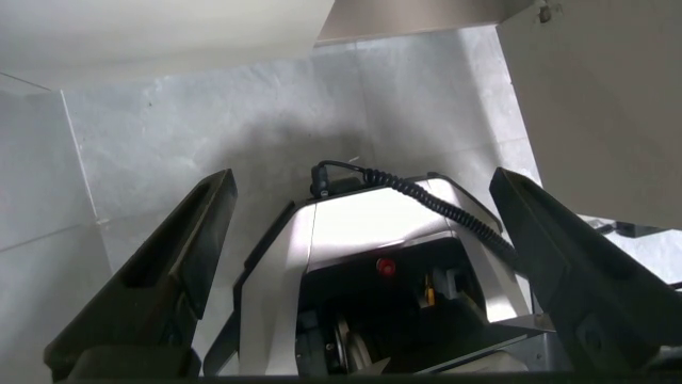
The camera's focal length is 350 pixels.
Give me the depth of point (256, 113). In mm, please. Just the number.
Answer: 663
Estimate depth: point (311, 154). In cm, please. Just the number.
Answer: 70.3
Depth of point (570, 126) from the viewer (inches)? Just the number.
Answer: 23.0
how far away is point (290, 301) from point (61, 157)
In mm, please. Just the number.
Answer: 447
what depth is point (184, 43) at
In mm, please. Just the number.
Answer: 422
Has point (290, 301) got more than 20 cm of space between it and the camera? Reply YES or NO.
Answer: YES
